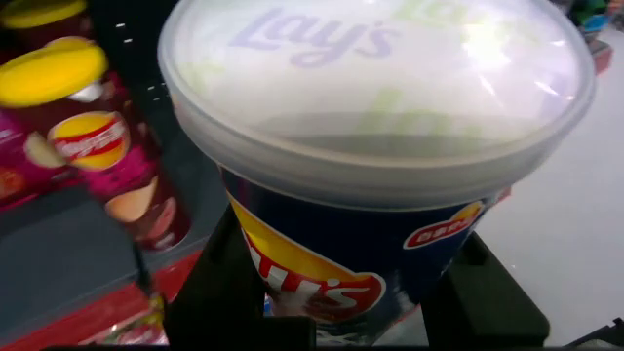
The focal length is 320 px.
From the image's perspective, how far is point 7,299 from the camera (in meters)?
0.319

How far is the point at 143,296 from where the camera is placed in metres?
0.330

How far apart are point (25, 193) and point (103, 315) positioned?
0.200 meters

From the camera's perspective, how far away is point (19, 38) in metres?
0.303

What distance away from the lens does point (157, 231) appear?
0.316 m

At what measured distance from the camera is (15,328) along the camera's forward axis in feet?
0.984

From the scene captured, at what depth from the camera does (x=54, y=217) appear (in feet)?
1.259

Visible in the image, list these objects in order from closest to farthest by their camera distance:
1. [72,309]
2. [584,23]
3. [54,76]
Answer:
1. [54,76]
2. [72,309]
3. [584,23]

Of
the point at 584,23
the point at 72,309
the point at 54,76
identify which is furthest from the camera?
the point at 584,23

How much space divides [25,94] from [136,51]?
31.3 centimetres

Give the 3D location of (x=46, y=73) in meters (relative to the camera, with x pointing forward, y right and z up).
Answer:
(0.202, -0.176, 0.071)

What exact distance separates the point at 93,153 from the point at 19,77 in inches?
2.44

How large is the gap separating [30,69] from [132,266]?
0.211 metres

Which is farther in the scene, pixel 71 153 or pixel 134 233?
pixel 134 233

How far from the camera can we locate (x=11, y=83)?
0.198 m

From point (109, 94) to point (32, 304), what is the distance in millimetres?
247

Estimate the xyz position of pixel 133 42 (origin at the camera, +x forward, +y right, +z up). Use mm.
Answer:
(456, -268, 206)

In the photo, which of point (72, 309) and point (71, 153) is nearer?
point (71, 153)

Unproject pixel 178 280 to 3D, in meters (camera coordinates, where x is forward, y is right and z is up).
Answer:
(0.339, -0.148, -0.105)

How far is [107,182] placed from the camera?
259 mm

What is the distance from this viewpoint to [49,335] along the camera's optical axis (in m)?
0.301

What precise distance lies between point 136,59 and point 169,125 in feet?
0.350
